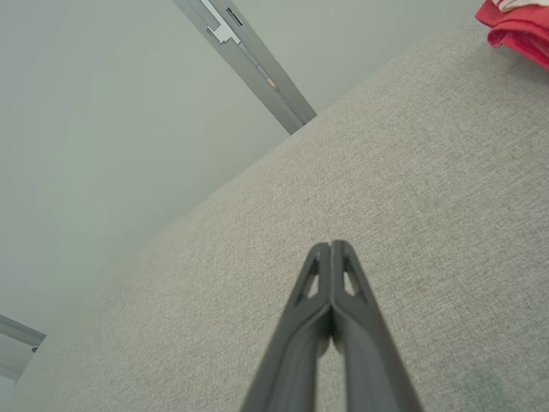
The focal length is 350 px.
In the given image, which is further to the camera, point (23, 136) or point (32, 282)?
point (32, 282)

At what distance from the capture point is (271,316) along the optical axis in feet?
0.774

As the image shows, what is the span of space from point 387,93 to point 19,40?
68.1 centimetres

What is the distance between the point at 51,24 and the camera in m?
0.661

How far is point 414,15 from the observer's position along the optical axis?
0.643m

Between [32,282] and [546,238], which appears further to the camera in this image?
[32,282]

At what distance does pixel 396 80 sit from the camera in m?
0.345

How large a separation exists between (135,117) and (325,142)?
0.534 m

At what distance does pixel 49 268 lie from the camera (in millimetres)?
967

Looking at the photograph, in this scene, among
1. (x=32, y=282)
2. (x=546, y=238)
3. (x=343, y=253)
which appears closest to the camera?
(x=343, y=253)

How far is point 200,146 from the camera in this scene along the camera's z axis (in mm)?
788

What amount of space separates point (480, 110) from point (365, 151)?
0.091 m

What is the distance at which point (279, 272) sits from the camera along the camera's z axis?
258 millimetres

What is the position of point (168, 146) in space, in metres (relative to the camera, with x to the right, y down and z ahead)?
(-0.224, -0.125, 0.787)

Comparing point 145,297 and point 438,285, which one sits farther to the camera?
point 145,297

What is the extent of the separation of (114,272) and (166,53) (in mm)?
407

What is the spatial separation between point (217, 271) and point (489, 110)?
0.828ft

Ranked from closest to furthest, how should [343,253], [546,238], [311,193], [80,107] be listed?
[343,253]
[546,238]
[311,193]
[80,107]

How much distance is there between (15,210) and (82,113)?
312mm

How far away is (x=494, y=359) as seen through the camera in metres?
0.133

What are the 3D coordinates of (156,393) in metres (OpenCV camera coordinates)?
(-0.090, 0.144, 0.272)

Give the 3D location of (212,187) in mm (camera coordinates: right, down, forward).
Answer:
(-140, -40, 840)

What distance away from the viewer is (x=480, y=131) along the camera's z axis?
0.699ft
